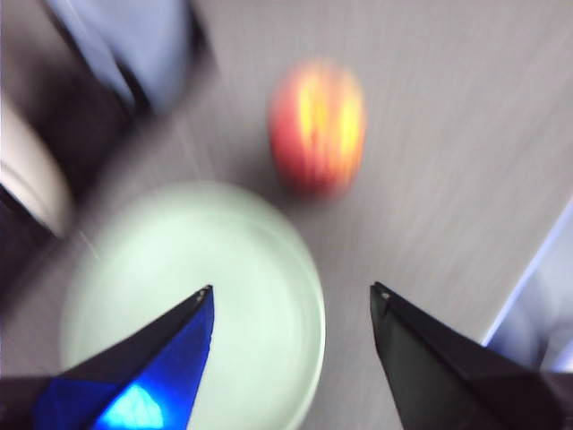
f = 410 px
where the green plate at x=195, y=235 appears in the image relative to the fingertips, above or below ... Above
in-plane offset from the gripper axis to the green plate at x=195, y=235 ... Left by 86 mm / down by 69 mm
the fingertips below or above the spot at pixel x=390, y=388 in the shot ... Above
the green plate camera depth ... 353 mm
